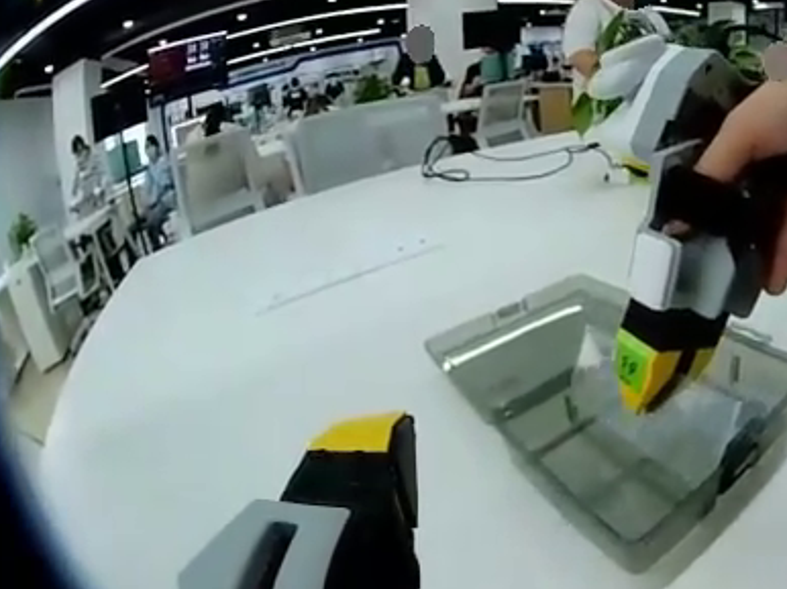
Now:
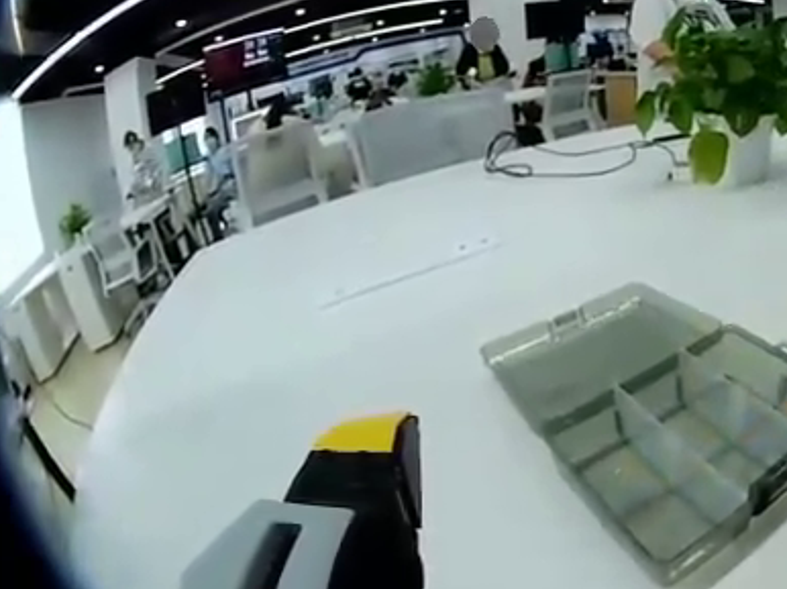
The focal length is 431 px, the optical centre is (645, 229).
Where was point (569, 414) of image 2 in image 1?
[518, 402]
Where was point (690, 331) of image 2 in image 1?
hidden
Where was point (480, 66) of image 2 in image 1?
[415, 76]
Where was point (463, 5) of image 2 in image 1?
[401, 14]
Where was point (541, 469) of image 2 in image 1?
[496, 457]
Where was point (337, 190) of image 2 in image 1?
[274, 199]
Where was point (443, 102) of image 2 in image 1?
[382, 108]
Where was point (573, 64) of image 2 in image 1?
[509, 74]
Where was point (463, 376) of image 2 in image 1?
[409, 370]
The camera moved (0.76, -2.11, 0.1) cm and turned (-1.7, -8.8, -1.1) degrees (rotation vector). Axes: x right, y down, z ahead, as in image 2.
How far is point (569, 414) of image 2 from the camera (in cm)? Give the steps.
Same point in image 1: (518, 402)
Lens distortion: too large to triangulate
Depth ≈ 24.9 cm
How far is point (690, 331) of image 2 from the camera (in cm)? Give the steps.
Same point in image 1: hidden, so can't triangulate
Depth ≈ 33.9 cm
